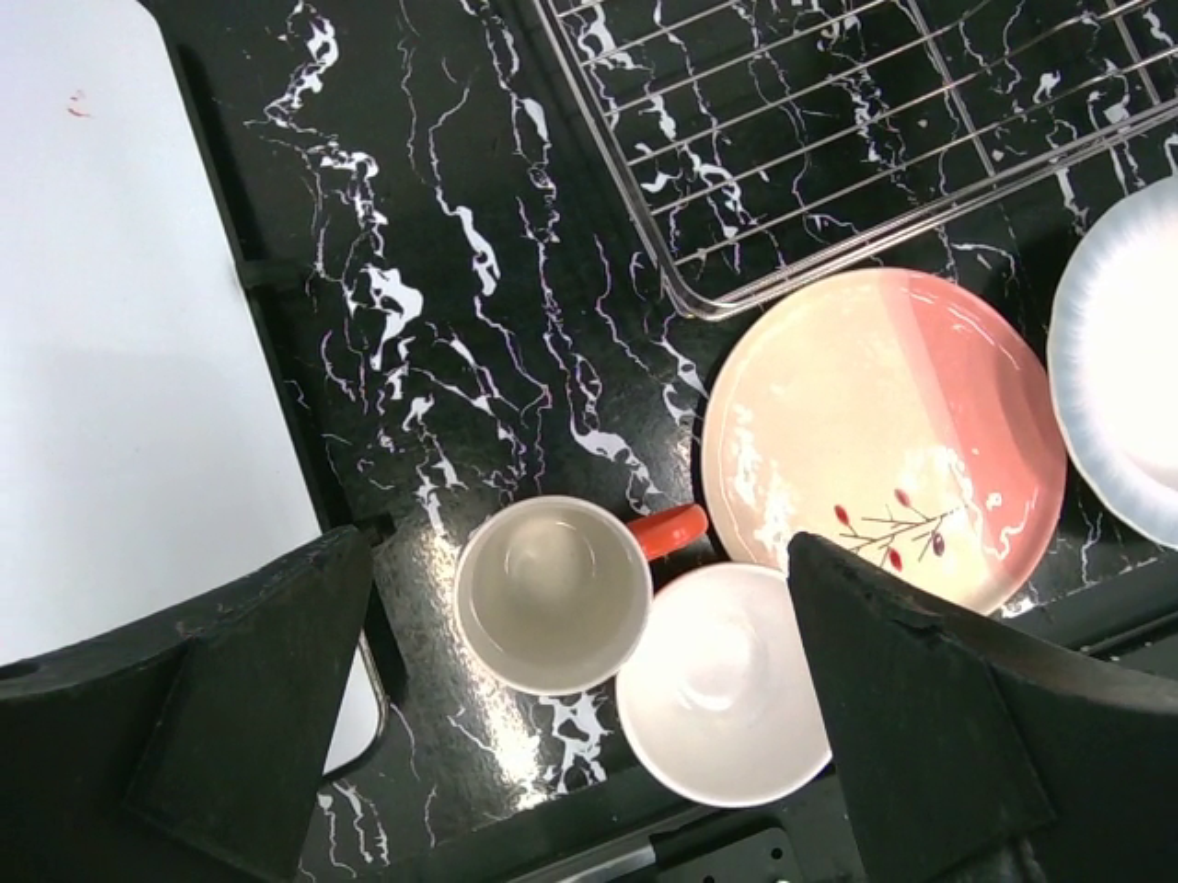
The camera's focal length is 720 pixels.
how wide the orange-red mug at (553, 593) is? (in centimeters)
7.7 centimeters
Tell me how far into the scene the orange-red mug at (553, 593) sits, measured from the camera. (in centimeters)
31.9 centimeters
